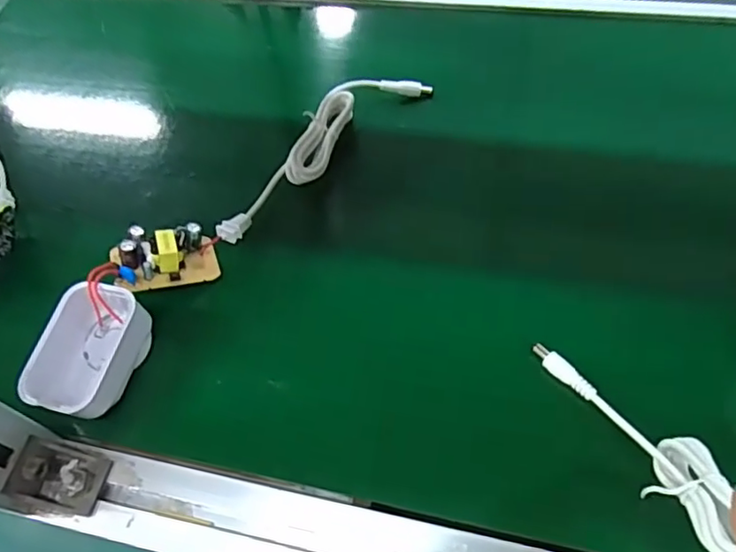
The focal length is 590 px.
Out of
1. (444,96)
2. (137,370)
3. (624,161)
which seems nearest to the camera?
(137,370)

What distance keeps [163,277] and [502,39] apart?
0.39 meters

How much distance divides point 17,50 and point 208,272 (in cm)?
33.2

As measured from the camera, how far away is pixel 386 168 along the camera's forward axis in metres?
0.44

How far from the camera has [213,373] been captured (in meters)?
0.35

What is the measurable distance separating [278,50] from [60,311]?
34.8cm

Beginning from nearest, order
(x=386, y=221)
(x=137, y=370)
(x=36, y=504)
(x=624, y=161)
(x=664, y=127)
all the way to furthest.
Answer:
1. (x=36, y=504)
2. (x=137, y=370)
3. (x=386, y=221)
4. (x=624, y=161)
5. (x=664, y=127)

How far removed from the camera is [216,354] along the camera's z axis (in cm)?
35.8

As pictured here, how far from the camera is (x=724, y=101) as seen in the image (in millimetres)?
499

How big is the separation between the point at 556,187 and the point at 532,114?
0.16 m

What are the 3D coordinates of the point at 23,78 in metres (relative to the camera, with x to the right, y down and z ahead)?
(-0.299, -0.171, 0.508)

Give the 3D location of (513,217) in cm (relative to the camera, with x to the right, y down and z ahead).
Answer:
(11.0, -4.4, 44.3)

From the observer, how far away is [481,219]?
443 mm

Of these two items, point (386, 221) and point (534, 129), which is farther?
point (534, 129)

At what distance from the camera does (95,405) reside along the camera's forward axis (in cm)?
30.1

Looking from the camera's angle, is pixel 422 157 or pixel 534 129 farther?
pixel 534 129

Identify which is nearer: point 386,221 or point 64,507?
point 64,507

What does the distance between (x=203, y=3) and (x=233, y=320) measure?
1.106 ft

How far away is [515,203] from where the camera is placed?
444 mm

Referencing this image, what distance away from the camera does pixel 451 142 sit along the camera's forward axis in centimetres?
44.8

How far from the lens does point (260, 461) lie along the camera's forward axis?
13.82 inches

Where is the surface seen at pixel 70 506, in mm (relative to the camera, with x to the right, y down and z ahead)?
(-148, 114, 291)

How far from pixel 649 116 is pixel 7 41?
58.8 centimetres
